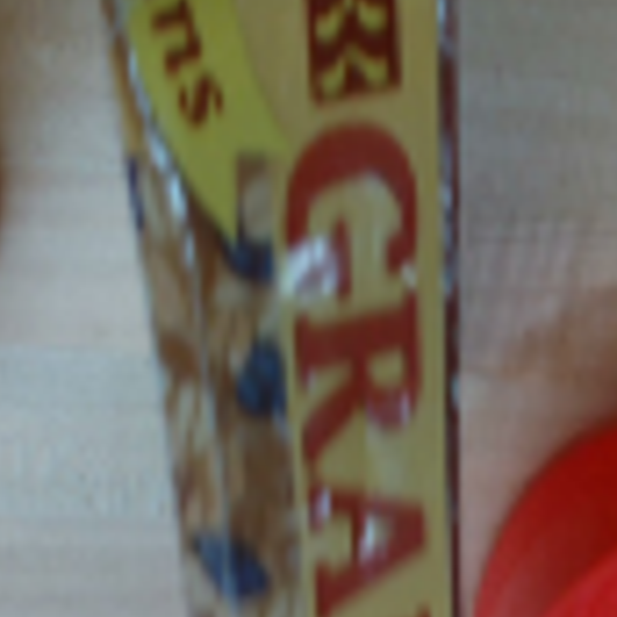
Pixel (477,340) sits 0.214 metres from the camera.
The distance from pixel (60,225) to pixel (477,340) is 0.100 metres.
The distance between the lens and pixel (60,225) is 0.203 metres.
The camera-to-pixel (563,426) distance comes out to 0.222 metres.
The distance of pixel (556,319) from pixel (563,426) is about 0.022 metres.
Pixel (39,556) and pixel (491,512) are 0.118 metres apart.
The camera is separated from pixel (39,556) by 0.232 metres.
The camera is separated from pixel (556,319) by 0.214 metres.
